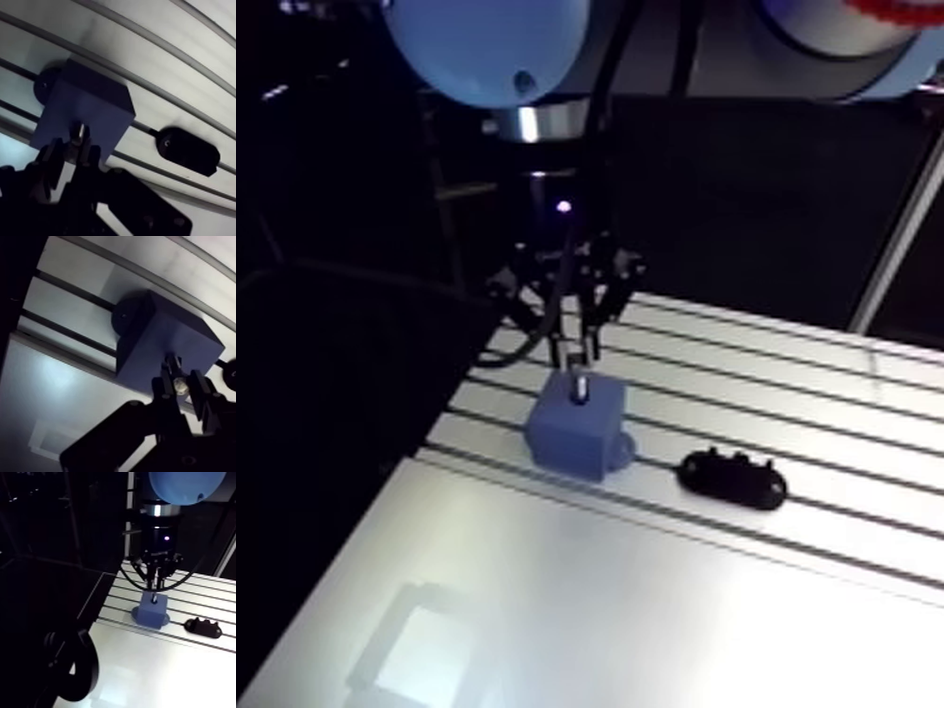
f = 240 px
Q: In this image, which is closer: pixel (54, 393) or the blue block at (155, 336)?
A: the blue block at (155, 336)
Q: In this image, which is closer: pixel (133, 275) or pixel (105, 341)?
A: pixel (133, 275)
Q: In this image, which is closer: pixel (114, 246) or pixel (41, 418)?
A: pixel (114, 246)
